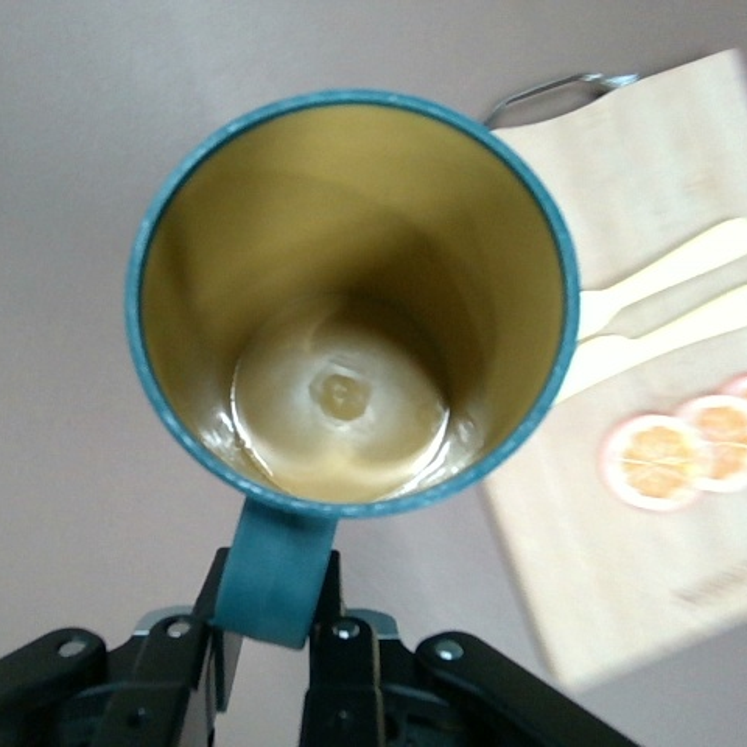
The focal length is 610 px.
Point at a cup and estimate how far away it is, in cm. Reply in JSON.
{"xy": [352, 280], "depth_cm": 18.5}
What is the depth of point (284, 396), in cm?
20.1
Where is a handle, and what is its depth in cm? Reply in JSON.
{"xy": [280, 553], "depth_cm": 12.8}
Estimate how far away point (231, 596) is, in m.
0.13
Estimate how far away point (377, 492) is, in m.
0.20
